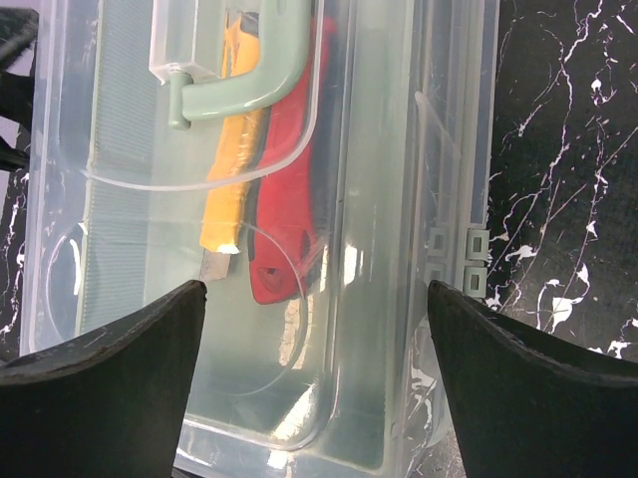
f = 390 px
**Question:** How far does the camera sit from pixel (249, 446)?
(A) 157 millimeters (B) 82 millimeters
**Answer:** (A)

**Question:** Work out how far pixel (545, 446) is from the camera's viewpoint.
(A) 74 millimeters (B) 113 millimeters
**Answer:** (A)

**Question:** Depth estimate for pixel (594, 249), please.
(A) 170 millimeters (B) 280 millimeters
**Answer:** (B)

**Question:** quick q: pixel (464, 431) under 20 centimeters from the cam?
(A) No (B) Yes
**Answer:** (B)

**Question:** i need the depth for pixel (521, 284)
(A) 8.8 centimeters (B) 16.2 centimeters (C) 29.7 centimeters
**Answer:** (C)

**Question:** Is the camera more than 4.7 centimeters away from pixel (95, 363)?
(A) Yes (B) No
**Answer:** (A)

